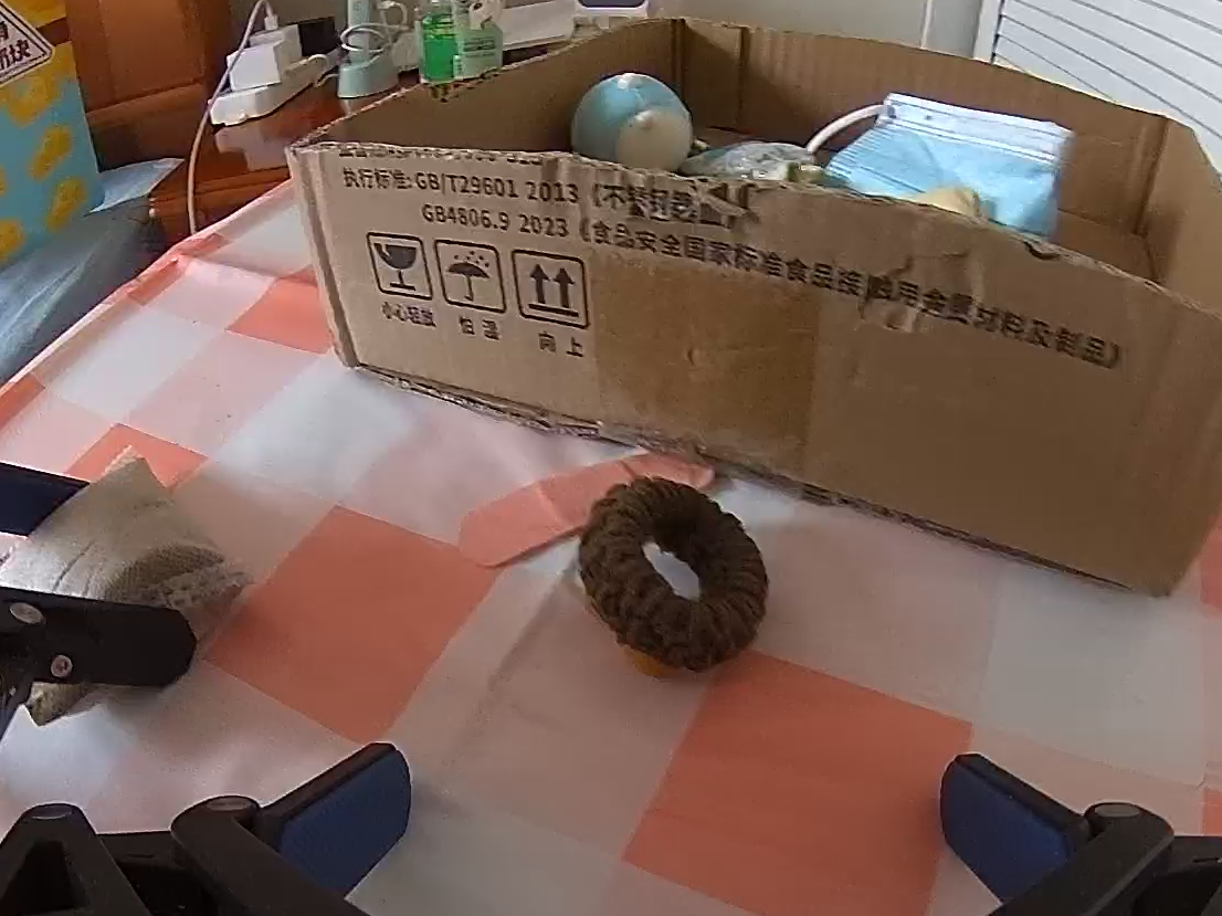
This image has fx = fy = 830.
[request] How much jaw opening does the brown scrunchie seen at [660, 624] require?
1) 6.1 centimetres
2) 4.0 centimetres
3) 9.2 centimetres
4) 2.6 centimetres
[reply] 2)
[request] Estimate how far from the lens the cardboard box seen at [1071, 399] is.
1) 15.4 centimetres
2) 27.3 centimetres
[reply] 1)
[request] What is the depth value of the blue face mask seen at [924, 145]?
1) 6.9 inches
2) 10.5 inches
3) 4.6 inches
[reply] 2)
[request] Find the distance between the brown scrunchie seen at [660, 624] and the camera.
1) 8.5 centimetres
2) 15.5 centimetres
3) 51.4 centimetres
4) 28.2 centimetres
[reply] 2)
